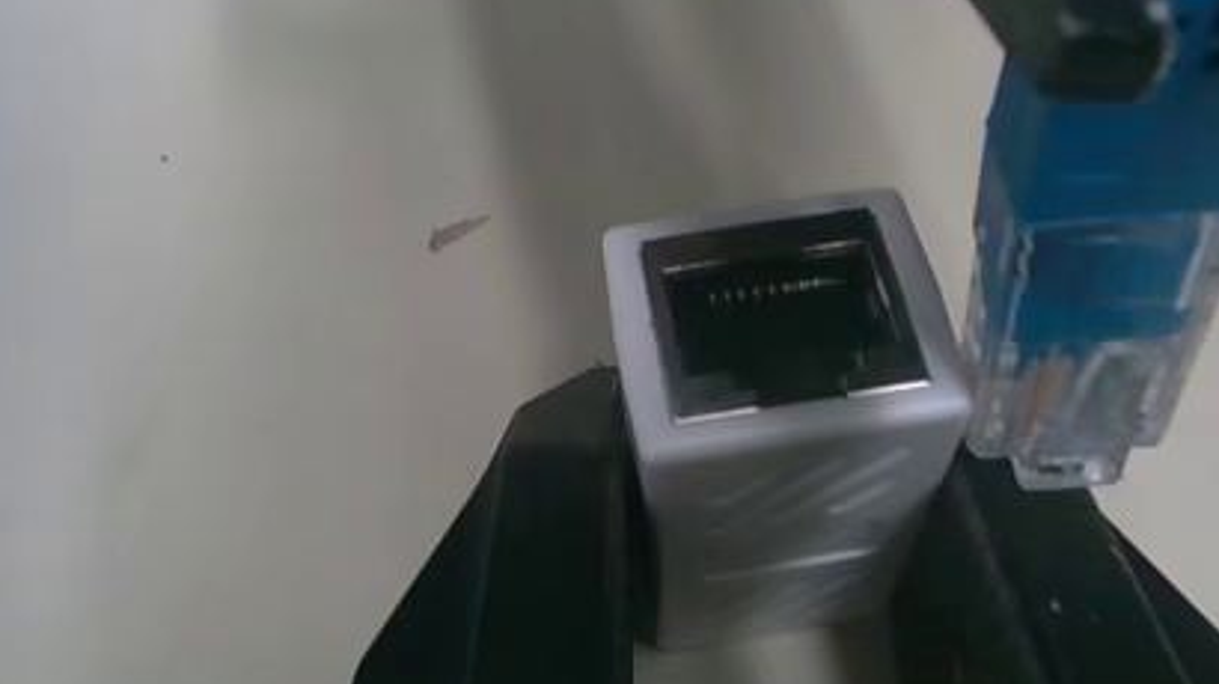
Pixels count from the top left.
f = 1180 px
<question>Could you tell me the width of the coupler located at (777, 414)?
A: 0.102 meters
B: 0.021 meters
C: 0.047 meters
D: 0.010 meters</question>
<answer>B</answer>
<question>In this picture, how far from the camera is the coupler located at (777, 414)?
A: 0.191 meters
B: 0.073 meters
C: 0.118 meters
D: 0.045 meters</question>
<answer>B</answer>
